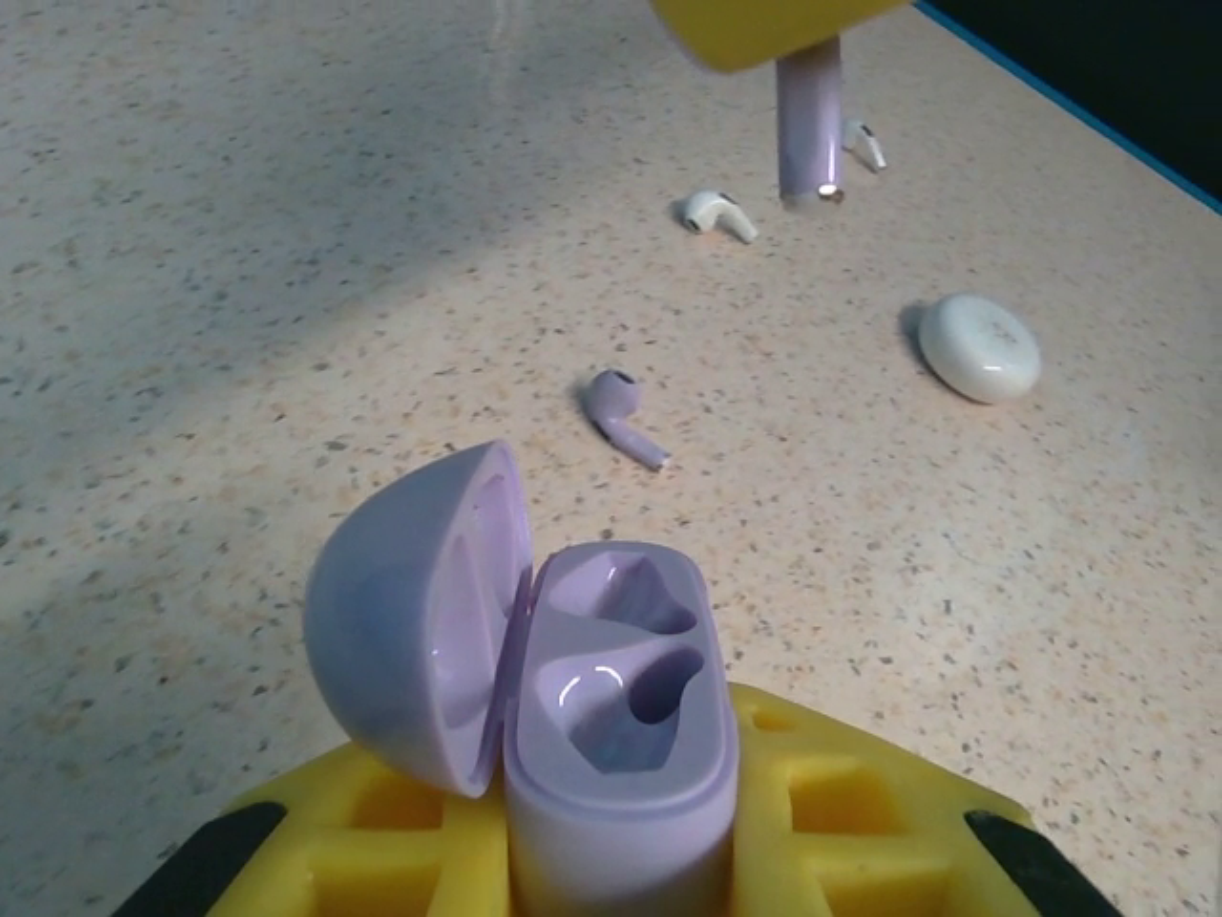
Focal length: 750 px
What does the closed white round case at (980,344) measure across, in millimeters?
Approx. 49 mm.
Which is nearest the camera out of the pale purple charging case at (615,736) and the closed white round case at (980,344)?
The pale purple charging case.
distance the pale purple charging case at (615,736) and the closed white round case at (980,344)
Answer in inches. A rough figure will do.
Approx. 10 in.
